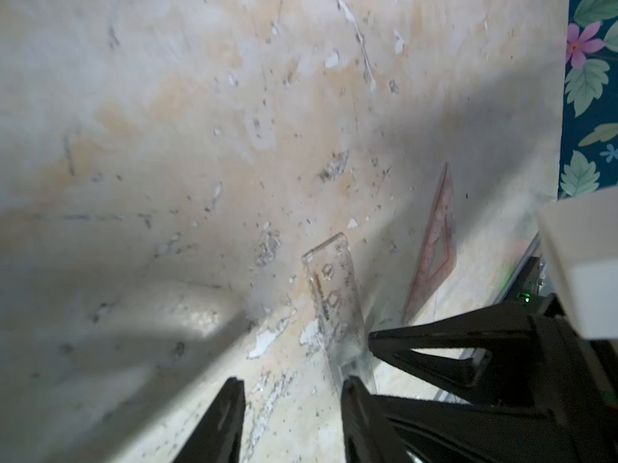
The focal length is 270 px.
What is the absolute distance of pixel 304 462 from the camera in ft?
0.484

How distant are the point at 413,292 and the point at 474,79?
18.1 centimetres

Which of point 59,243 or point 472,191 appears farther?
point 472,191

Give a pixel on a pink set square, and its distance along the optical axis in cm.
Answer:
(435, 239), 22.4 cm

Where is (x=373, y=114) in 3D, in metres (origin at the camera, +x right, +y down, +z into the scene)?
(0.036, -0.063, 0.159)

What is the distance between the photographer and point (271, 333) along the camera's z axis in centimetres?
12.5

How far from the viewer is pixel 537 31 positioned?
0.345 meters

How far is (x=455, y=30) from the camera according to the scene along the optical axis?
0.212m

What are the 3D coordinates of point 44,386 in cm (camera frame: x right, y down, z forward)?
(-7.7, 4.2, 7.4)

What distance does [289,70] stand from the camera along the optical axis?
0.389ft

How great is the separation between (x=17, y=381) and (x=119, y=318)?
2.7 centimetres

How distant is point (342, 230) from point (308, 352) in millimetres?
64

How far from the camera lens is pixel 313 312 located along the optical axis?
0.142 m

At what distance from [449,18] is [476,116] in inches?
3.31

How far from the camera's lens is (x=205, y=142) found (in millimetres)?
98

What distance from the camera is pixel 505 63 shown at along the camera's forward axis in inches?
11.30

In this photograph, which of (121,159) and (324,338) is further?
(324,338)

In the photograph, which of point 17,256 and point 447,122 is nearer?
point 17,256
